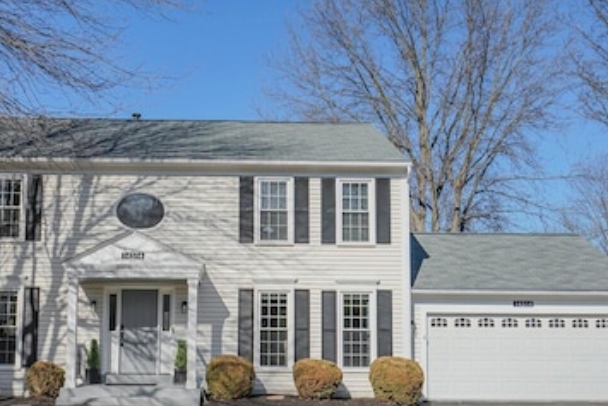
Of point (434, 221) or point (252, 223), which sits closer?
point (252, 223)

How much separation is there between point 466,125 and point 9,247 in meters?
18.0

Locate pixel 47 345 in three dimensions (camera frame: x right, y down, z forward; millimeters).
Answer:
(-5736, 3168, 15198)

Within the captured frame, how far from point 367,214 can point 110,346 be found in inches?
259

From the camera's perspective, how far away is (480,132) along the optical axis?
90.1ft

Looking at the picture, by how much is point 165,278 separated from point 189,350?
1.62 metres

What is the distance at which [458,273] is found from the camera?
56.8 feet

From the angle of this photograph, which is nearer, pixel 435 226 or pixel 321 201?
pixel 321 201

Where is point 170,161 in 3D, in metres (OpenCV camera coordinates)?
(-3.08, -0.94, 16.12)

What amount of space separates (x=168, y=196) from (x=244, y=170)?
185 cm

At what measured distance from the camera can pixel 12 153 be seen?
50.5 feet

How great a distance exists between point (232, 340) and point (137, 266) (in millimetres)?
2704

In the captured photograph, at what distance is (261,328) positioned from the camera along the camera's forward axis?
51.5 feet

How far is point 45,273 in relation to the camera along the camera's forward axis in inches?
610

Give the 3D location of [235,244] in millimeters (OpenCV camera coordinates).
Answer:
(-1581, 948, 16101)

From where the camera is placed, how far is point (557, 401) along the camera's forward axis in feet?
53.6

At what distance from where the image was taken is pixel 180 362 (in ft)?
50.1

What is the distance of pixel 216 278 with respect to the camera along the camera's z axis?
51.9 feet

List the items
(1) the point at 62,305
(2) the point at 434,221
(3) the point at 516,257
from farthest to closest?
(2) the point at 434,221 → (3) the point at 516,257 → (1) the point at 62,305

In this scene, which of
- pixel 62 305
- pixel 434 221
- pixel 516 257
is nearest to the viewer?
pixel 62 305

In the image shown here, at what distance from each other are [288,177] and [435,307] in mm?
4557

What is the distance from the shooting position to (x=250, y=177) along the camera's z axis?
53.9 feet

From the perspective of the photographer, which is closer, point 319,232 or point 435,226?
point 319,232
